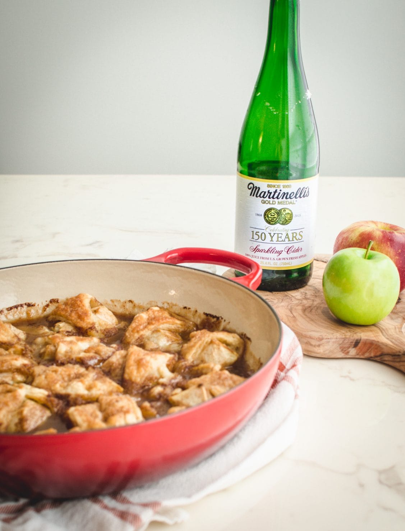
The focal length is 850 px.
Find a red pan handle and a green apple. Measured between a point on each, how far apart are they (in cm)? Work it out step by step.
Red pan handle: pixel (215, 259), depth ≈ 83.7 cm
Green apple: pixel (360, 285), depth ≈ 84.7 cm
Difference across the image ≈ 14.7 cm
Depth difference = 84.7 − 83.7 = 1.0 cm
Distance = √(difference across the image² + depth difference²) = √(14.7² + 1.0²) = 14.7 cm
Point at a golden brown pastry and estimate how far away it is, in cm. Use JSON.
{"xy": [75, 381], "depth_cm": 68.3}
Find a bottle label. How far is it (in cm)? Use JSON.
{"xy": [276, 221], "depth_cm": 90.8}
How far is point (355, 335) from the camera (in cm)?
83.4
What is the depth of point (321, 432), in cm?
71.9
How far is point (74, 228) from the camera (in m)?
1.20
